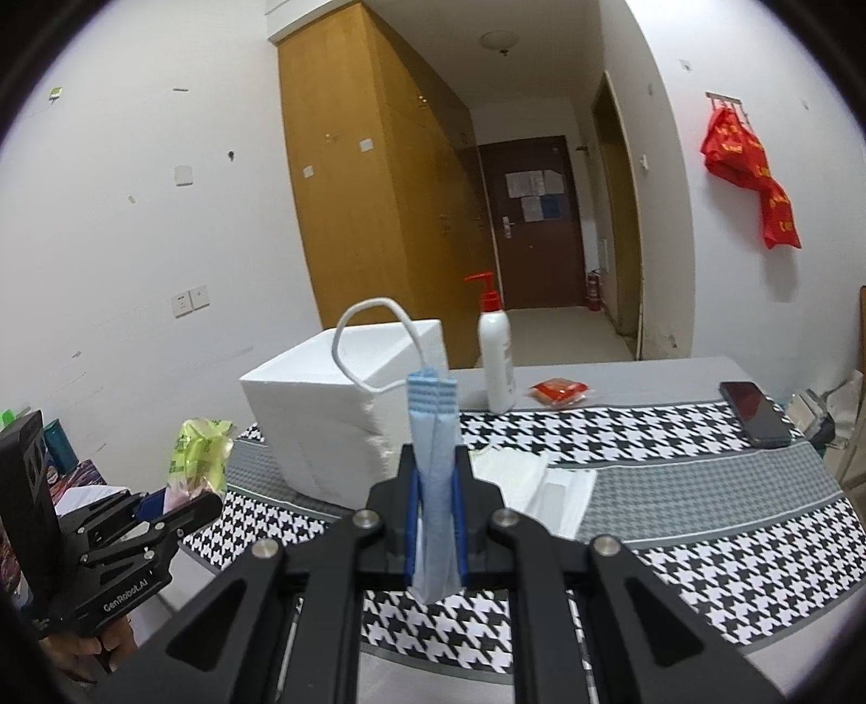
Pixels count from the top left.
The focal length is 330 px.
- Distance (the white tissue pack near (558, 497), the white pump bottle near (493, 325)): 9 in
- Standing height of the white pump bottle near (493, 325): 6 in
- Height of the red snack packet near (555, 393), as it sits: 1 in
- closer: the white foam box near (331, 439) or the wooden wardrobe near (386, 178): the white foam box
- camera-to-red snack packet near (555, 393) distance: 18 in
